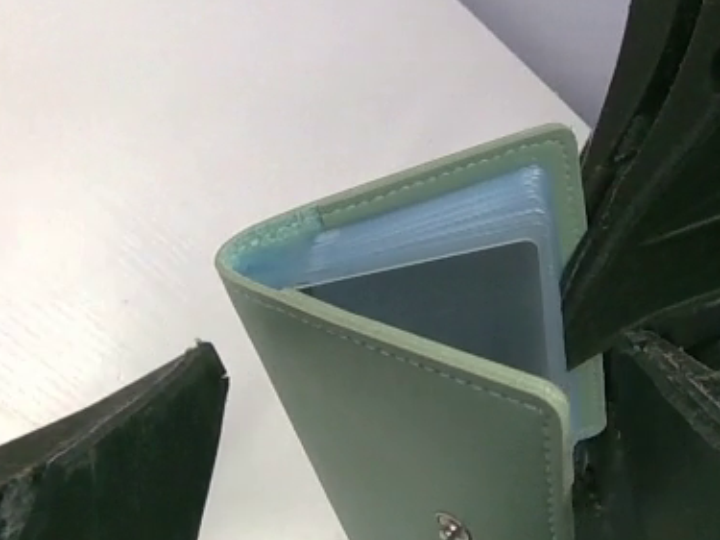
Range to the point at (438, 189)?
16.0 cm

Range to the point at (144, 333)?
38.3 cm

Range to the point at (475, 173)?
15.9 cm

